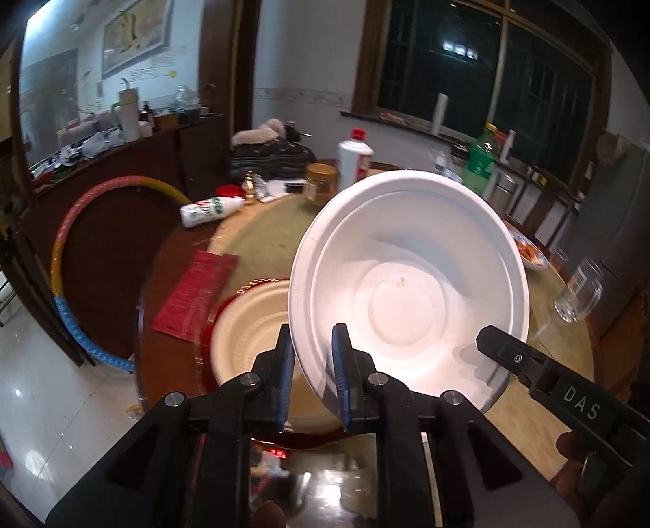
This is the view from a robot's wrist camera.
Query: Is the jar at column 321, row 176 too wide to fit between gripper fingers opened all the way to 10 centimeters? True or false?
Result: False.
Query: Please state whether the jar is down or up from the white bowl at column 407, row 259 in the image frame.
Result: Up.
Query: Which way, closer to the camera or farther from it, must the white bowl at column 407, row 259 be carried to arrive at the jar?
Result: Farther.
